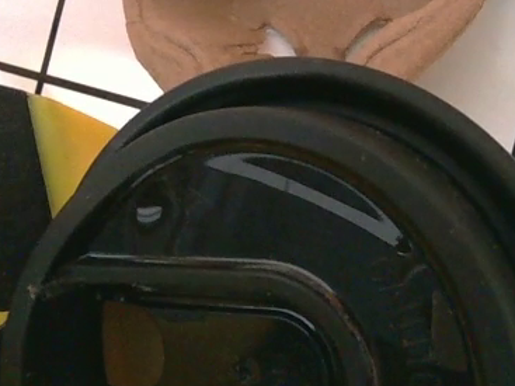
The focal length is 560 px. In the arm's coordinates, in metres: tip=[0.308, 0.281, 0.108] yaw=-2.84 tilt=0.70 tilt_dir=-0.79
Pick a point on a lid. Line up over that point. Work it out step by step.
Lid: at (302, 257)
Where the gripper would land: (299, 339)
Offset right in the image ≈ 0.008 m
Offset up in the image ≈ 0.015 m
Image right, in the arm's axes = (cos(yaw), sin(yaw)) = (cos(-2.84), sin(-2.84)) = (-0.955, -0.297)
Image up, in the arm's axes = (-sin(yaw), cos(yaw)) = (0.297, -0.955)
Move = offset right × image right + offset up × image up = 0.008 × (-0.955, -0.297) + 0.015 × (0.297, -0.955) = (-0.003, -0.017) m
Target = tip + move = (0.308, 0.281) + (-0.003, -0.017) = (0.305, 0.264) m
Length of the move = √((-0.003)² + (-0.017)²) = 0.017 m
Lined up before the move (within 0.02 m)? 0.017 < 0.02, so yes
